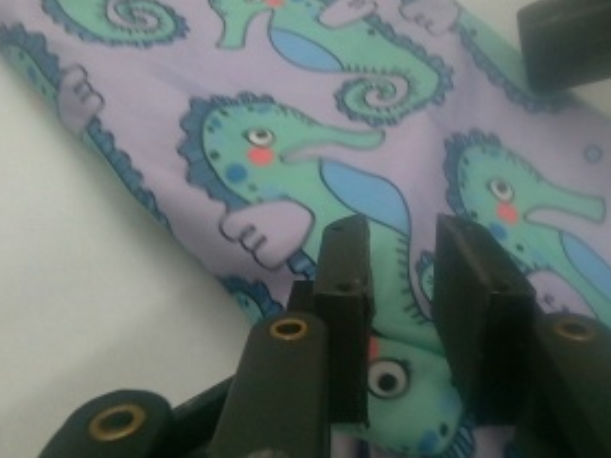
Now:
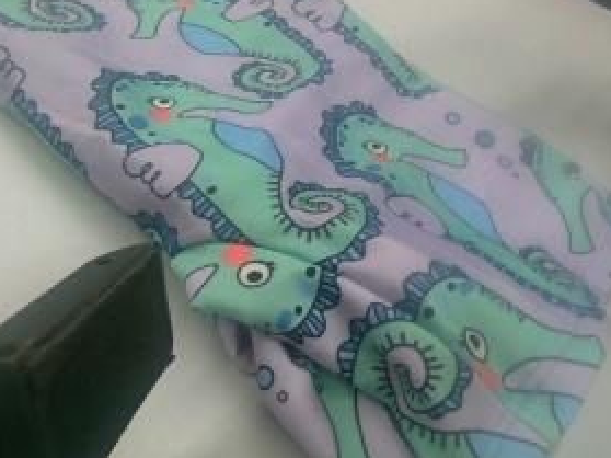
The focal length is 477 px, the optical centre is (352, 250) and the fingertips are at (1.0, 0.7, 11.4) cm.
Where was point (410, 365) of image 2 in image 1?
out of view
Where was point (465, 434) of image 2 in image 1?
out of view
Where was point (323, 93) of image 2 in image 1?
[443, 117]
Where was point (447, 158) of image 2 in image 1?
[582, 209]
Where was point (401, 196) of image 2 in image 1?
[538, 270]
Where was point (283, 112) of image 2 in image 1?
[399, 145]
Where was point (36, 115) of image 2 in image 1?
[113, 150]
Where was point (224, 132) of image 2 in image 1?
[334, 179]
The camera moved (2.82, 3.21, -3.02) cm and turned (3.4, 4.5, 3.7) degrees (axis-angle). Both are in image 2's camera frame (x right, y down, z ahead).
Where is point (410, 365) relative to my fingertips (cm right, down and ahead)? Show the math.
Same point in image 1: out of view, so can't triangulate
Depth by eye ≈ 12.2 cm
Right of the camera = (x - centre x) * depth / focal length = (410 - 352) * 12.2 / 477 = 1.5 cm
Down from the camera = (y - centre y) * depth / focal length = (365 - 250) * 12.2 / 477 = 2.9 cm
From the fingertips = (right, down, depth) - fingertips = (1.5, 2.9, 12.2) - (1.0, 0.7, 11.4) = (0.5, 2.2, 0.8) cm
Between the fingers? no
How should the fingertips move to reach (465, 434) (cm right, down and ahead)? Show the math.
Same point in image 1: out of view, so can't triangulate
Depth by eye ≈ 12.4 cm
Right of the camera = (x - centre x) * depth / focal length = (465 - 352) * 12.4 / 477 = 2.9 cm
Down from the camera = (y - centre y) * depth / focal length = (434 - 250) * 12.4 / 477 = 4.8 cm
From the fingertips = (right, down, depth) - fingertips = (2.9, 4.8, 12.4) - (1.0, 0.7, 11.4) = (1.9, 4.1, 1.0) cm
Between the fingers? no
